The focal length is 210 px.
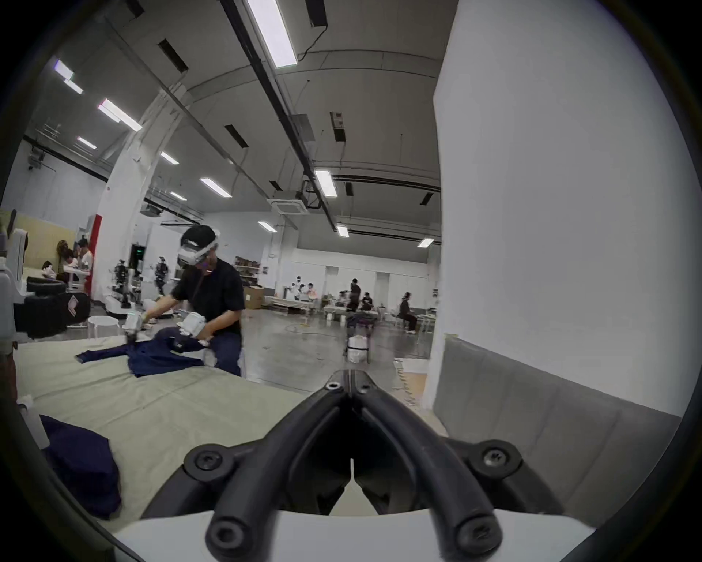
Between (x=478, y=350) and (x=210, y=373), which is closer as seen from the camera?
(x=478, y=350)

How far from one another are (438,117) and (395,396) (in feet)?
9.091

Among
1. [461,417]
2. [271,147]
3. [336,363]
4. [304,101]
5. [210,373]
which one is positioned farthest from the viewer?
[271,147]

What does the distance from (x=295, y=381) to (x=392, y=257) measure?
288.68 inches

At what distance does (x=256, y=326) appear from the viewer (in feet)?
14.635

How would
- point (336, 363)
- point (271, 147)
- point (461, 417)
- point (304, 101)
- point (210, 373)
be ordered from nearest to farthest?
point (461, 417), point (210, 373), point (336, 363), point (304, 101), point (271, 147)

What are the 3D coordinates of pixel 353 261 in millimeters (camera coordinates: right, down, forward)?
(93, -838, 8612)

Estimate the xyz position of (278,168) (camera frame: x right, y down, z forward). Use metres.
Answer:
(-2.727, -4.218, 6.737)

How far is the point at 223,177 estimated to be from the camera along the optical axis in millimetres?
6995

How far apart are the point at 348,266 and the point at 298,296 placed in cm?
242.6

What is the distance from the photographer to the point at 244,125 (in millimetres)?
4382

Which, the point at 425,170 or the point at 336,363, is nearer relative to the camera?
the point at 336,363

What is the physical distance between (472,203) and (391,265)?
771.5cm

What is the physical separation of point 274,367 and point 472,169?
2.726 metres

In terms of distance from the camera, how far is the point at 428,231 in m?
9.535

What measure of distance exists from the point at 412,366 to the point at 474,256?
2575mm

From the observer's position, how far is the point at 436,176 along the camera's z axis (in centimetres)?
595.4

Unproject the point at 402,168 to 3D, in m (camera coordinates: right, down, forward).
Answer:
(1.663, -3.669, 5.998)

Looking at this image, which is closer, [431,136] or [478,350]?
[478,350]

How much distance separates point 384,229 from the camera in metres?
9.497

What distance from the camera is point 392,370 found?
2.795 metres

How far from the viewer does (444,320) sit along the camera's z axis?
121.1 centimetres

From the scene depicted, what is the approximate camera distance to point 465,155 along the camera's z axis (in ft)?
3.208
